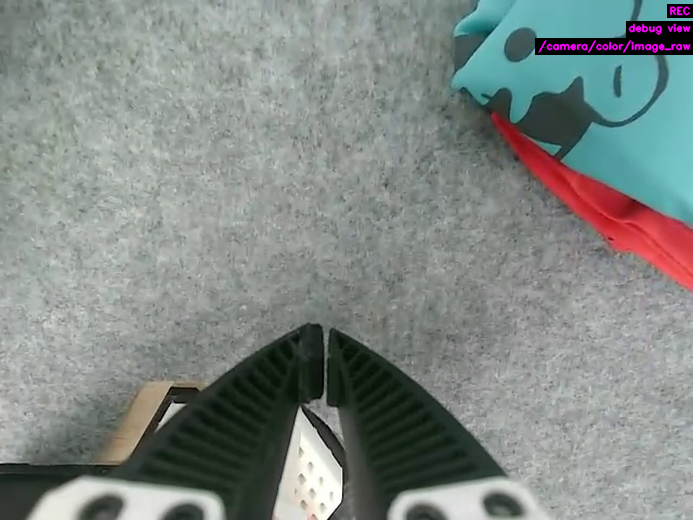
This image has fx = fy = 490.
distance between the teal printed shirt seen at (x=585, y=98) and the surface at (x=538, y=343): 5 inches
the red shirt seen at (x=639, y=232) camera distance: 8 inches
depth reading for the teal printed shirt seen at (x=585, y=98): 6 inches
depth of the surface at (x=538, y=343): 9 inches
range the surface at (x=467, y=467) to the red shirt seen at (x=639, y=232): 6 inches
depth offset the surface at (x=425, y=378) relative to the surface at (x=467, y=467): 6 inches
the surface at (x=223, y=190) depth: 8 inches
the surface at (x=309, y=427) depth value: 10 inches
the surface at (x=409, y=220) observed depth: 9 inches
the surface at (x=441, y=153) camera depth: 8 inches
